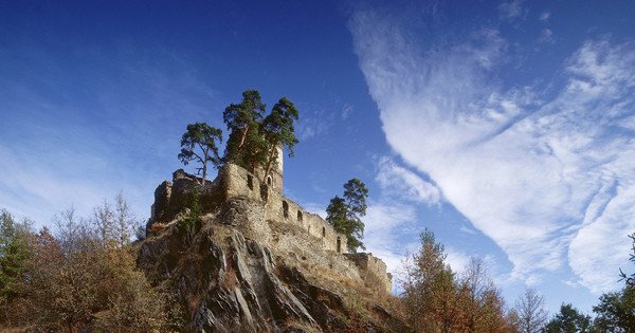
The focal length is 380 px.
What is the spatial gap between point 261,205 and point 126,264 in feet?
39.1

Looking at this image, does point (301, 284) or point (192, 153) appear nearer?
point (301, 284)

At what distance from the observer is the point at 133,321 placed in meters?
26.2

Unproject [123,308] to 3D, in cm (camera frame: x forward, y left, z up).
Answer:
(2689, 1359, -992)

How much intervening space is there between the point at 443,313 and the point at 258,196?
19.4 meters

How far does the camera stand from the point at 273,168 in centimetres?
5088

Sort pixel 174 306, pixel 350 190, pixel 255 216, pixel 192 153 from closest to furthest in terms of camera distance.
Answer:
pixel 174 306 → pixel 255 216 → pixel 192 153 → pixel 350 190

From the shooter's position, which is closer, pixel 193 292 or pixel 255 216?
pixel 193 292

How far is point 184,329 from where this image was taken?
1017 inches

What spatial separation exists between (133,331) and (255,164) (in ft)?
72.4

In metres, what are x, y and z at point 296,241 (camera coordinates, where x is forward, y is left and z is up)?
(36.75, 1.97, -7.19)

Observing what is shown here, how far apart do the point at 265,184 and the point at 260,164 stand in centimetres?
520

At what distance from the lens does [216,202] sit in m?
34.9

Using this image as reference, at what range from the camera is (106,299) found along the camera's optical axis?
3055 centimetres

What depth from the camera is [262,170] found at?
46469 mm

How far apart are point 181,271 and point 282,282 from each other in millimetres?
7687

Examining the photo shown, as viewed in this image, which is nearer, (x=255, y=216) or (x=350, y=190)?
(x=255, y=216)

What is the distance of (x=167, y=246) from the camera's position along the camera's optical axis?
31.5 meters

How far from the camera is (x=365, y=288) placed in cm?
3847

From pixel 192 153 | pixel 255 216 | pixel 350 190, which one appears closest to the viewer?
pixel 255 216

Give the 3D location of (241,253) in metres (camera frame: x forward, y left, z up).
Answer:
(29.72, 5.85, -6.71)

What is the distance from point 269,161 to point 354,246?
19.1 m

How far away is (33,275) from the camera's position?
118 feet
